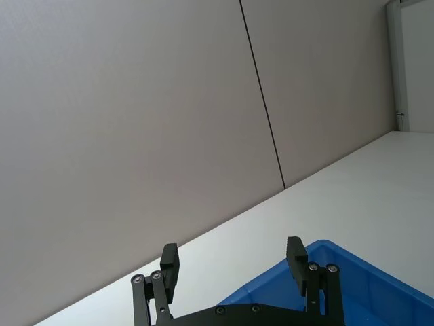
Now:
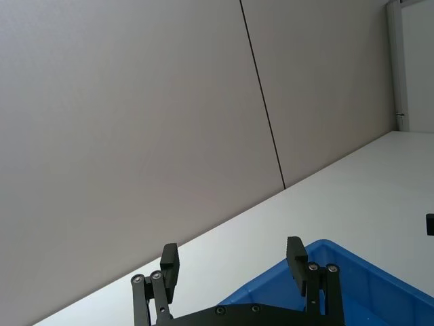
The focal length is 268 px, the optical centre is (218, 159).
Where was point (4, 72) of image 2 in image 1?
[5, 73]
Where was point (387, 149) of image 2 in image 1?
[387, 149]
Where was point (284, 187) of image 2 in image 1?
[284, 187]
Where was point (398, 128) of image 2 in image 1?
[398, 128]
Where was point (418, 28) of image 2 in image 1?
[418, 28]
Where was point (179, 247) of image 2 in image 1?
[179, 247]
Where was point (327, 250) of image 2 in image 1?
[327, 250]
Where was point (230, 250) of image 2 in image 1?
[230, 251]
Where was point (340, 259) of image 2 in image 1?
[339, 259]
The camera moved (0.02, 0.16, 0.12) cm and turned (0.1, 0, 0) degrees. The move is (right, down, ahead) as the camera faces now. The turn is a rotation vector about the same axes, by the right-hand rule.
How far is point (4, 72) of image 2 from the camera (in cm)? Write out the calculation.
In image 1: (5, 73)
Lens distortion: small
Without the rotation = (5, 73) rotated by (-0.1, 0, 0) degrees = (5, 74)
Disparity in y = 74 - 72 = 2 px, too small to triangulate
Depth: about 38.6 cm
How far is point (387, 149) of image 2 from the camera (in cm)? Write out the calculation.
In image 1: (387, 149)
Lens distortion: small
Without the rotation = (387, 149) rotated by (-0.1, 0, 0) degrees = (387, 149)
Disparity in x = 387 - 387 = 0 px, too small to triangulate
Depth: about 69.5 cm
